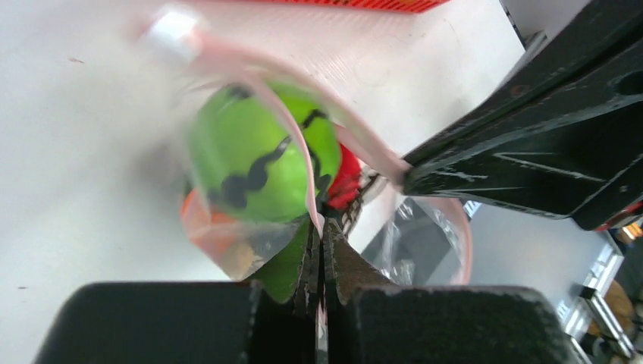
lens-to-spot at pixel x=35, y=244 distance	32.6 cm.
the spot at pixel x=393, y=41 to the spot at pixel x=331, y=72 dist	12.4 cm.
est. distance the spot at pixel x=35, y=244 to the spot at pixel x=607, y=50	45.3 cm.
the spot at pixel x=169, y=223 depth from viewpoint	37.9 cm.
